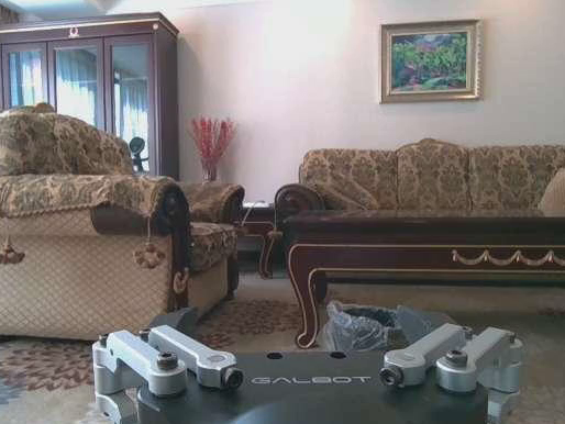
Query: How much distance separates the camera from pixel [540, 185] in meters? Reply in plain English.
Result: The distance from the camera to pixel [540, 185] is 3.11 metres.
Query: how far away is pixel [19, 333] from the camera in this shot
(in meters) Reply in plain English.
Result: In this image, the depth of pixel [19, 333] is roughly 1.64 metres.
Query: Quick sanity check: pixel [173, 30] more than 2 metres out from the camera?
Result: yes
